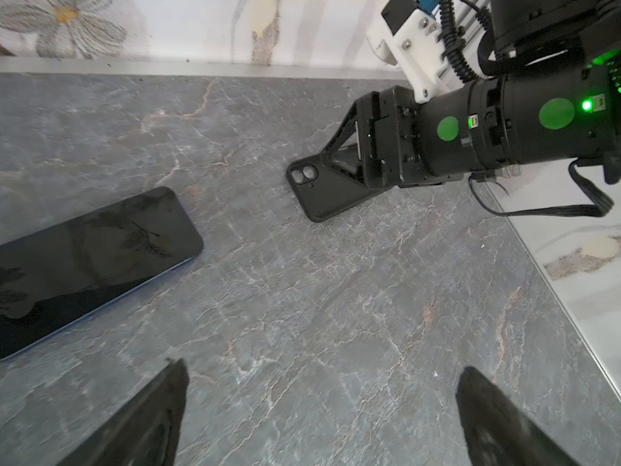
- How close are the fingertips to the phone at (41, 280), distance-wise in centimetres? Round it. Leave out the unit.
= 23
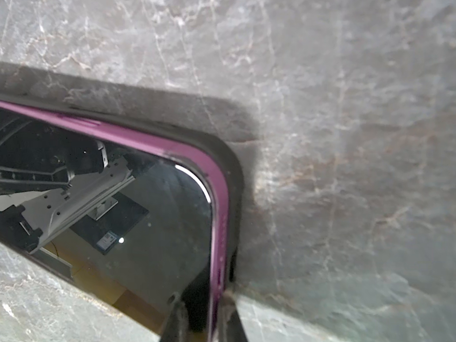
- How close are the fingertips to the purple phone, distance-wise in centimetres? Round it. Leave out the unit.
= 5
